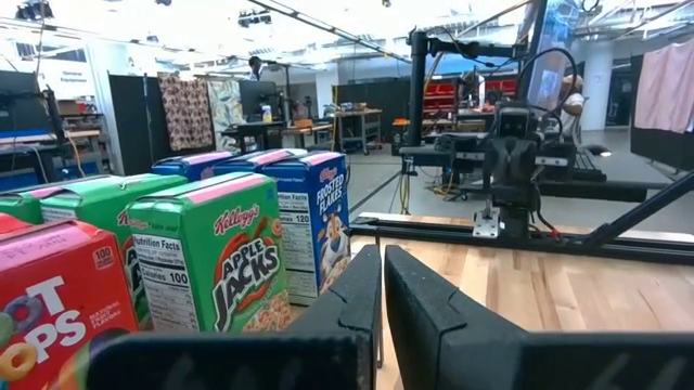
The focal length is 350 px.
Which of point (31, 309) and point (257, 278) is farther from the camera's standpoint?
point (257, 278)

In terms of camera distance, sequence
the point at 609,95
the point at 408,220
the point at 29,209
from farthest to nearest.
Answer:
the point at 609,95, the point at 408,220, the point at 29,209

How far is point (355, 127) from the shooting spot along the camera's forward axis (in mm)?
6189

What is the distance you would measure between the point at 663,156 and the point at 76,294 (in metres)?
6.895

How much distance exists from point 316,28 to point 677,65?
5.280 meters

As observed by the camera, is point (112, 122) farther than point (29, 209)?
Yes

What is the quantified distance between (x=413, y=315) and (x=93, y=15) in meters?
6.108

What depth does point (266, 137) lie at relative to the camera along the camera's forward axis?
15.447ft

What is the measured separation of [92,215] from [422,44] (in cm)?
121.1

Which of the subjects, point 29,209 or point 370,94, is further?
point 370,94

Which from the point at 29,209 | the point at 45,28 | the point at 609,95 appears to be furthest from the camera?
the point at 609,95

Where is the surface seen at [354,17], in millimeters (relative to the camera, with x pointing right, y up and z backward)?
(61, 2750, -5321)

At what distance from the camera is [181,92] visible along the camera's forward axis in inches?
210.99

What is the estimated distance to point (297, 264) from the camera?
28.6 cm

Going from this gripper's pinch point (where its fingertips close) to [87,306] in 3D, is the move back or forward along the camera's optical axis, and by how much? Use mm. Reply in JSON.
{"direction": "forward", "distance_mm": 31}

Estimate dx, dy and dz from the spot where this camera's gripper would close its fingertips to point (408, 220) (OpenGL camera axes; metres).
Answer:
(0.142, -0.038, -0.807)

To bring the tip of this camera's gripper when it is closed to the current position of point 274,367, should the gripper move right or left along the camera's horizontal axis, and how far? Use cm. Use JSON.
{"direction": "left", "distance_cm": 1.8}

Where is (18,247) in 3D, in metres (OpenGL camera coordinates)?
(-0.123, -0.018, -0.129)

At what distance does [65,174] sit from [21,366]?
355.4 centimetres

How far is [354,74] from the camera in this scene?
5739mm

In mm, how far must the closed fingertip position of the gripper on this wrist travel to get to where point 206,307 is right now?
125

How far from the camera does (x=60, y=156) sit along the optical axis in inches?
111.49

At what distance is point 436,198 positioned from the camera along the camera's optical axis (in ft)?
13.109

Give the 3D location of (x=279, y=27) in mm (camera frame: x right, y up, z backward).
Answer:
(-1085, 2621, -5360)

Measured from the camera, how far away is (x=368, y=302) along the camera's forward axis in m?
0.068

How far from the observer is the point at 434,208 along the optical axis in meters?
3.637

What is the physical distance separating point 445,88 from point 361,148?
2253mm
